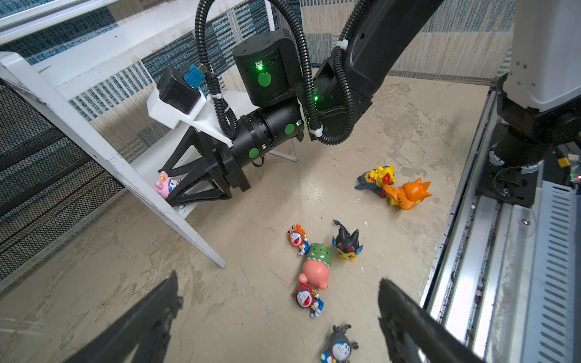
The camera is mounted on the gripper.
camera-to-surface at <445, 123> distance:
49 centimetres.
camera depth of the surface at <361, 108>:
26 centimetres.
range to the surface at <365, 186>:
42 centimetres.
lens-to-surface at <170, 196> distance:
26 centimetres.
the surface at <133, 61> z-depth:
19 centimetres.
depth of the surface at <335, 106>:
25 centimetres.
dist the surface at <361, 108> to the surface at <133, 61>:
25 centimetres.
